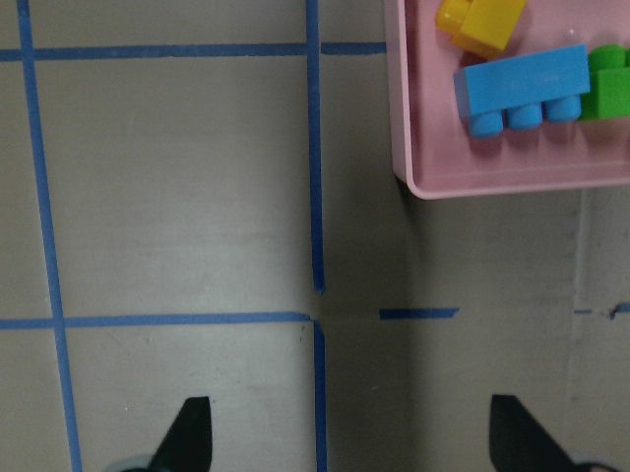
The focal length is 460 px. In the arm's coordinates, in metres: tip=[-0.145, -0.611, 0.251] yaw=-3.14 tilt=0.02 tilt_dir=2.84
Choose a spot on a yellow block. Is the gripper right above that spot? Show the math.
Yellow block: pixel (482, 25)
Spot straight below the gripper: (327, 267)
Gap right in the picture ≈ 0.119 m
Gap up in the picture ≈ 0.195 m
Picture right, in the arm's axes = (cos(yaw), sin(yaw)) = (cos(-3.14), sin(-3.14)) = (-1.000, -0.002)
Picture up, in the arm's axes = (-sin(yaw), cos(yaw)) = (0.002, -1.000)
Move = gap right × picture right + gap up × picture up = 0.119 × (-1.000, -0.002) + 0.195 × (0.002, -1.000) = (-0.119, -0.195) m
Goal = tip + move = (-0.145, -0.611) + (-0.119, -0.195) = (-0.264, -0.806) m
Distance to move = √((-0.119)² + (-0.195)²) = 0.228 m
Lined up (within 0.02 m)? 0.228 ≥ 0.02, so no
